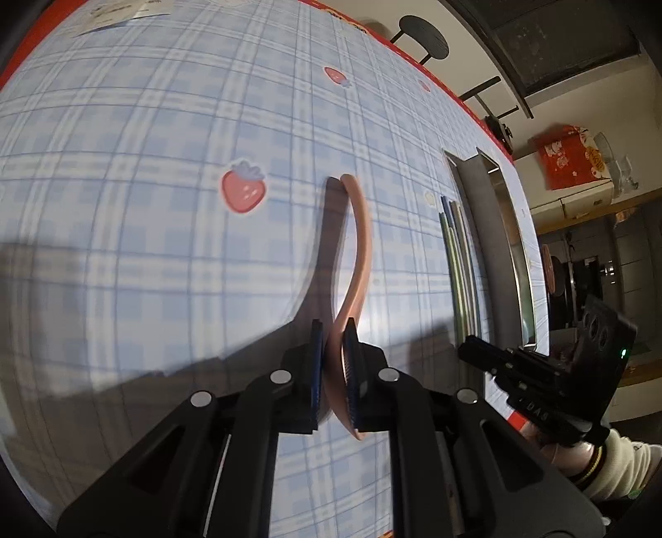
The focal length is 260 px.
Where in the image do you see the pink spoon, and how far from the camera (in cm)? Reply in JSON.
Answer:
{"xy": [361, 231], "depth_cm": 13.8}

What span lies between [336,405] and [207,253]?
0.092 meters

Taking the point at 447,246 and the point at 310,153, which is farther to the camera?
the point at 447,246

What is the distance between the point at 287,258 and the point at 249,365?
56 mm

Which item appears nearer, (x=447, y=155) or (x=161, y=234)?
(x=161, y=234)

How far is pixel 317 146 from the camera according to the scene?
0.156m

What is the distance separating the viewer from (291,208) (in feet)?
0.446

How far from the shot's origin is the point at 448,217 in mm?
235

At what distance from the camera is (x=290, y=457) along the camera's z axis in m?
0.104

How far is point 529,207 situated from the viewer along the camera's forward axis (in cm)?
145.1

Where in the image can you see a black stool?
(421, 42)

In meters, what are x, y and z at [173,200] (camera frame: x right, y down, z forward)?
(-0.074, -0.030, 0.100)

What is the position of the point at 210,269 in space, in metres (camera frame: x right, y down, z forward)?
(-0.054, 0.002, 0.106)

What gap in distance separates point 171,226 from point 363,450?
166mm

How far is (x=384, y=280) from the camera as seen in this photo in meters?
0.166

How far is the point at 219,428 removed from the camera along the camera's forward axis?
6.1 cm

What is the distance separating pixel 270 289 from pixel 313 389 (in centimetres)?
6.0

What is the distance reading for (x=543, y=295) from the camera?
20.74 inches

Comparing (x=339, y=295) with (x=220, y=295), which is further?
(x=339, y=295)
